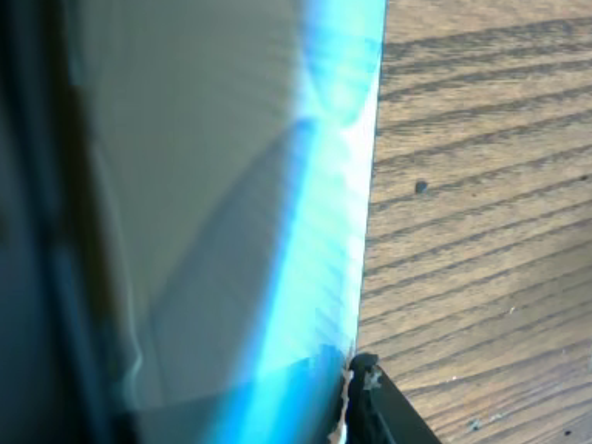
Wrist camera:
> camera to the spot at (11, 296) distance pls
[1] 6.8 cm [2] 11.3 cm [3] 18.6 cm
1
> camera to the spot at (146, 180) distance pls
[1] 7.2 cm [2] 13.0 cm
1
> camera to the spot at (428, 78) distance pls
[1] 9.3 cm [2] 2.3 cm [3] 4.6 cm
1
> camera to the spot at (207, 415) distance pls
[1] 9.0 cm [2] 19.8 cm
1
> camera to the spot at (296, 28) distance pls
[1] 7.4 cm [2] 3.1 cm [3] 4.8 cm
1
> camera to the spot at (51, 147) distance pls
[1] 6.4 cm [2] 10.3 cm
1
